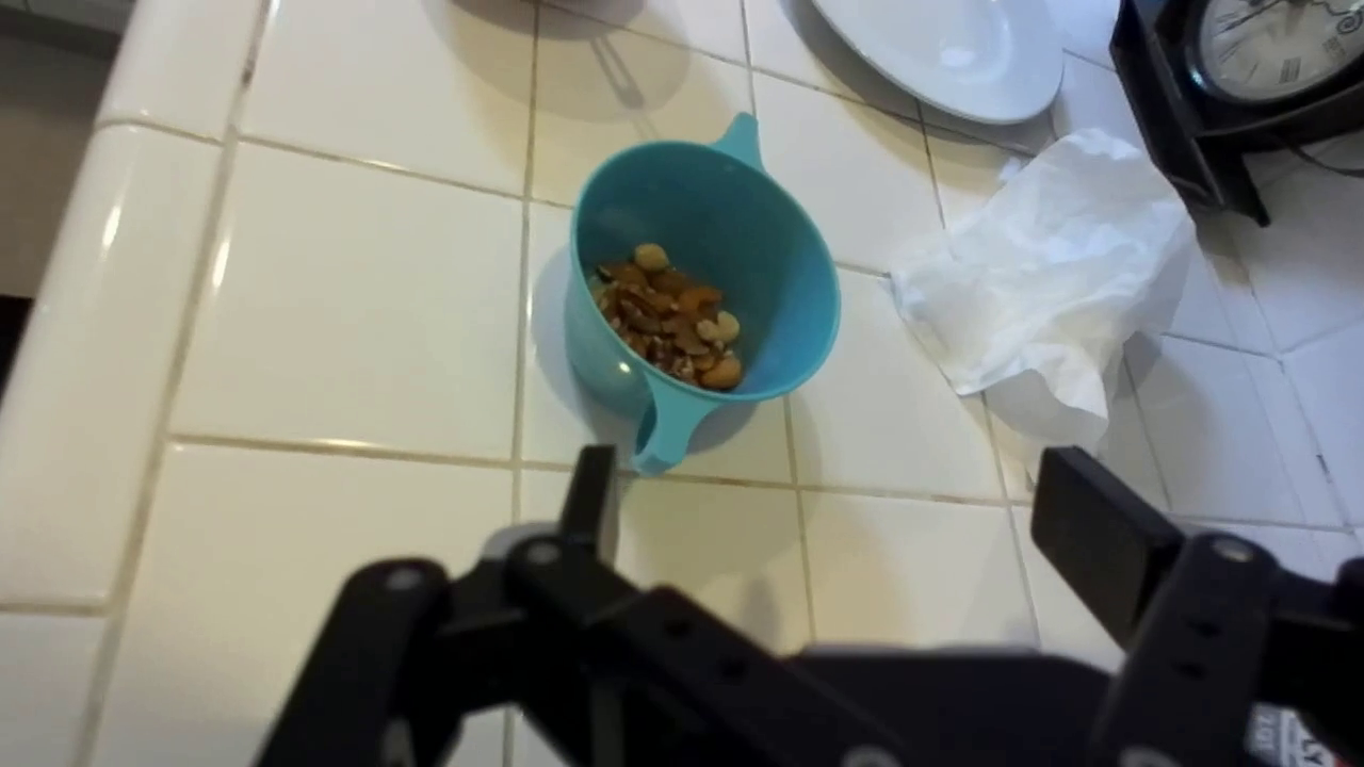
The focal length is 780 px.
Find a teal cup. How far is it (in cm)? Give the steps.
Location: (773, 267)
Opposite edges: (565, 357), (808, 215)
Span in pixels = √((808 - 565)² + (357 - 215)²) = 281 px
True span ≈ 10.1 cm
Distance from the camera = focal length × true span / span in pixels = 780 × 10.1 / 281 = 28.0 cm
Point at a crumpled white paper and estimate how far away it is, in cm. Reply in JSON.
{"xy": [1044, 278], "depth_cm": 38.0}
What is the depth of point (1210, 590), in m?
0.100
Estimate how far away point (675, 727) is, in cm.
8.4
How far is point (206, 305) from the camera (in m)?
0.245
